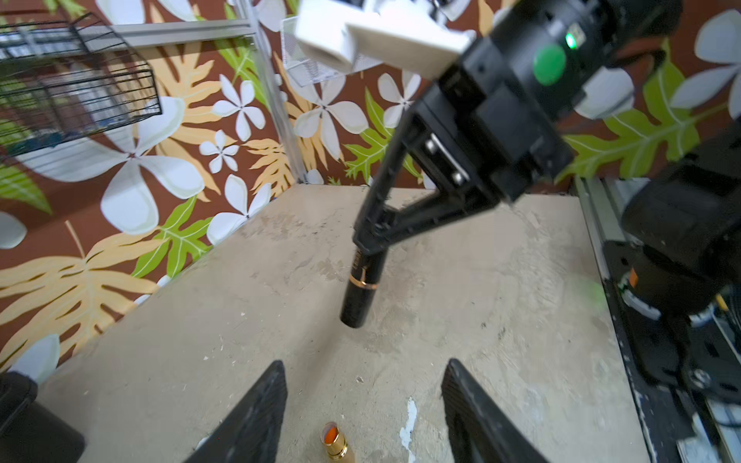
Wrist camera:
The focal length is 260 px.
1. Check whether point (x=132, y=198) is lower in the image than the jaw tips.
No.
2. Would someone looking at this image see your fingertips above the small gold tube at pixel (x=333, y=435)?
Yes.
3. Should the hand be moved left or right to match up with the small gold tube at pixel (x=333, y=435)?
Pretty sure it's left.
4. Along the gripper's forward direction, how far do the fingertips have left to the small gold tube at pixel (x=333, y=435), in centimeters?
Close to 5.6 cm.
